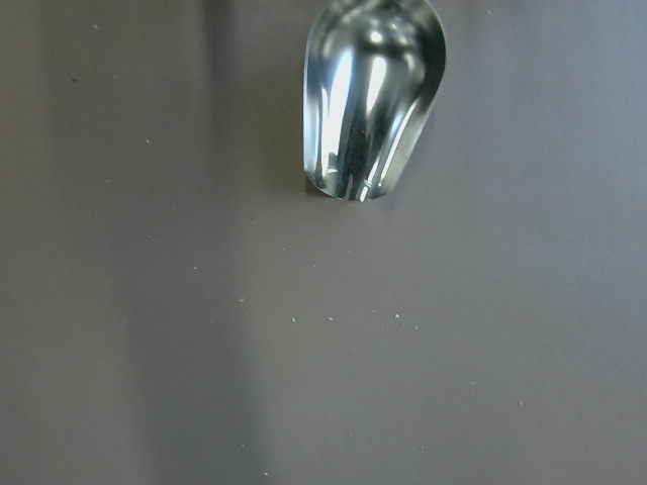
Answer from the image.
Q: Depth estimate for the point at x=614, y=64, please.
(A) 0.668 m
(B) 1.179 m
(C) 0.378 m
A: C
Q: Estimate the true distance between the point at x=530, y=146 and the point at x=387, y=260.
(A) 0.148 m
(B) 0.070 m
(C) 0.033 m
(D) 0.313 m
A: A
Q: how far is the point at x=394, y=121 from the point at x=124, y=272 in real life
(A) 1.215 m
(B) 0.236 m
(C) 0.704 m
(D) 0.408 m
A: B
